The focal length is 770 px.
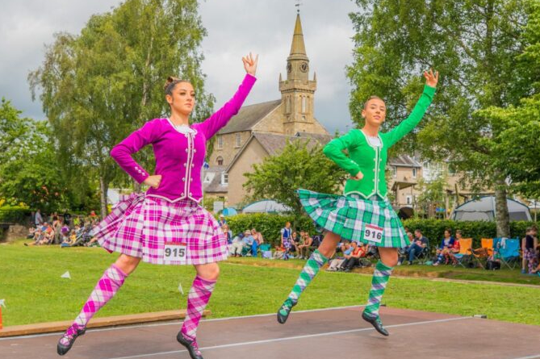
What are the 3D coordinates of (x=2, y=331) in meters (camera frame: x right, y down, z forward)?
(-2.52, 1.43, 7.35)

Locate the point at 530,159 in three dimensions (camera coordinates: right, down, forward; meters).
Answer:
(6.64, -0.51, 19.49)

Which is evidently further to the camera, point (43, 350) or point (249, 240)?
point (249, 240)

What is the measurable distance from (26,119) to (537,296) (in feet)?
137

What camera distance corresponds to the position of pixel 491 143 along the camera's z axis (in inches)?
789

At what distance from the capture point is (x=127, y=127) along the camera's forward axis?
138 feet

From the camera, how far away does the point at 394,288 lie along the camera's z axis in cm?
1521

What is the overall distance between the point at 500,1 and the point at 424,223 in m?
8.26

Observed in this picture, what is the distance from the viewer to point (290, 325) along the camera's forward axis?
27.0ft

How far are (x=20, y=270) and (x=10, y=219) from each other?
1197 inches

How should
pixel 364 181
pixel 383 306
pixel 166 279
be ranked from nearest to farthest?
pixel 364 181 < pixel 383 306 < pixel 166 279

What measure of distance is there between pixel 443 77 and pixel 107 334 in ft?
76.2

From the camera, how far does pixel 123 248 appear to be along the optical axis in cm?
629

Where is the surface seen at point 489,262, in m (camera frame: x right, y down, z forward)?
(6.63, 2.51, 23.19)

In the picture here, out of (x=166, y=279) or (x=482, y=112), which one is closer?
(x=166, y=279)

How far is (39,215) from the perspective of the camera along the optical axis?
1782 inches

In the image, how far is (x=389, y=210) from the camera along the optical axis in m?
7.81

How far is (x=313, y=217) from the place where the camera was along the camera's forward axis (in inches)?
312

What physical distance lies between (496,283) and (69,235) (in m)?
26.5

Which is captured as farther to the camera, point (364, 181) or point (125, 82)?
point (125, 82)

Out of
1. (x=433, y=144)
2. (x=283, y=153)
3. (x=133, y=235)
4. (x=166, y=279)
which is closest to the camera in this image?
(x=133, y=235)

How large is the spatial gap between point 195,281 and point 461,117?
2167 cm

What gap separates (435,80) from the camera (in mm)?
8482
